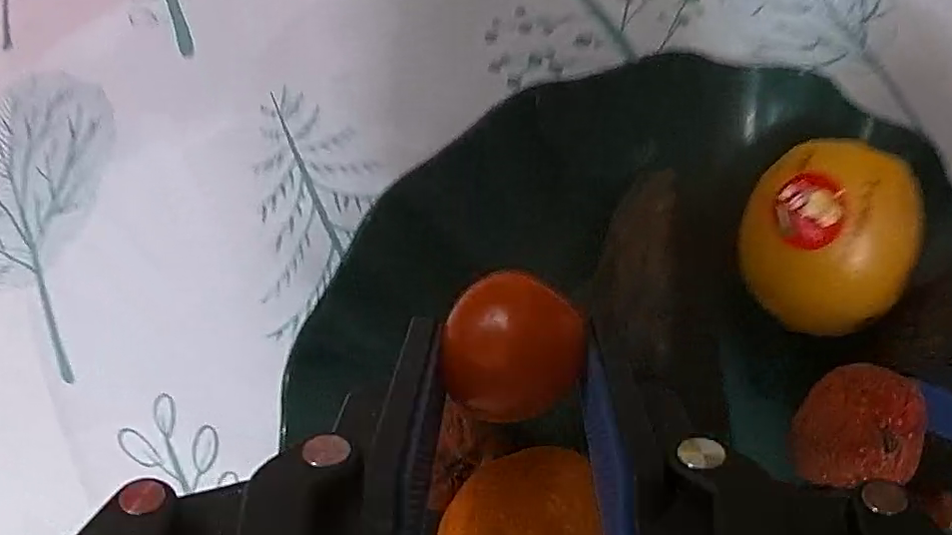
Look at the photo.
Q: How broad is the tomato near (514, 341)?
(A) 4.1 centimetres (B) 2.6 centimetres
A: (B)
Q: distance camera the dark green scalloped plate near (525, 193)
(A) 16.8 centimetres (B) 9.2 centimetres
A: (A)
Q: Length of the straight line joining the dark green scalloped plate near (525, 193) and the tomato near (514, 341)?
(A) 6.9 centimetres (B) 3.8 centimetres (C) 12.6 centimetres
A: (A)
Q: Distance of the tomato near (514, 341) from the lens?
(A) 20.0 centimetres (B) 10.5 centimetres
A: (B)
